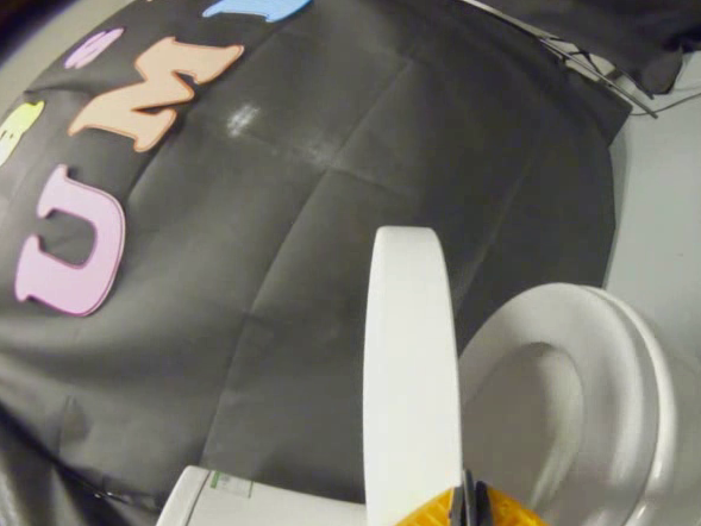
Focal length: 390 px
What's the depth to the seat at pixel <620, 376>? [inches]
6.0 in
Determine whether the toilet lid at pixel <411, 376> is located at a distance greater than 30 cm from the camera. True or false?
false
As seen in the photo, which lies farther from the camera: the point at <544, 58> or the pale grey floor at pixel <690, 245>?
the point at <544, 58>
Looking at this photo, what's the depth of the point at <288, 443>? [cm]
63.3 cm
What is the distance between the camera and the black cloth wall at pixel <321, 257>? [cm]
67.8 cm
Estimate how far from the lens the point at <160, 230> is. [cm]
68.2 cm
